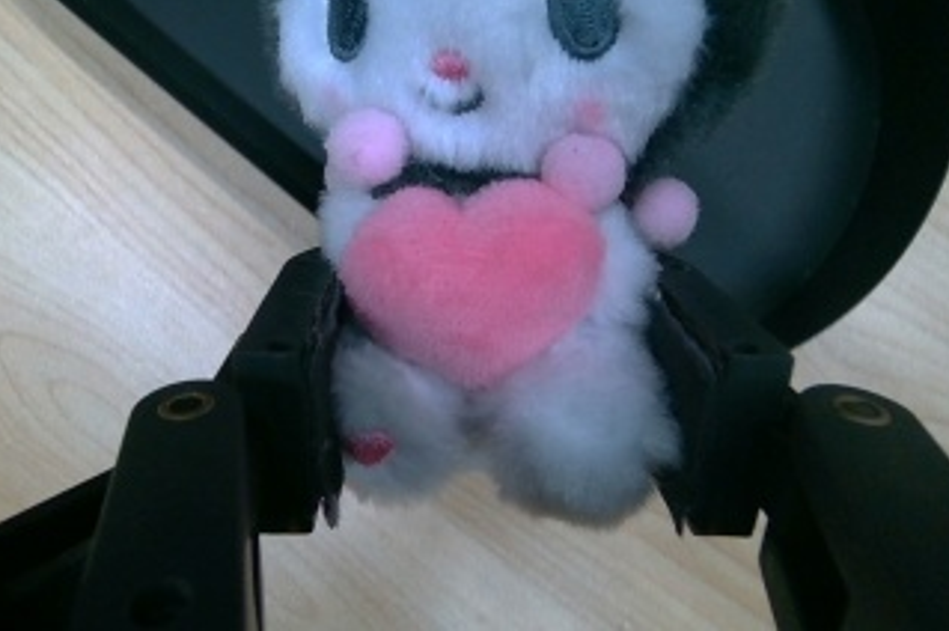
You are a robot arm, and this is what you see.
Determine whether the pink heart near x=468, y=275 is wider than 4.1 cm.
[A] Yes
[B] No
B
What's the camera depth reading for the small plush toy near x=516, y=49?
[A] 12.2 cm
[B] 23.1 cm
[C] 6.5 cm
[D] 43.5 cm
C
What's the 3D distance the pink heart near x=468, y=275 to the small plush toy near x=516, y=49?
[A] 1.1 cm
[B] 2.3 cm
B
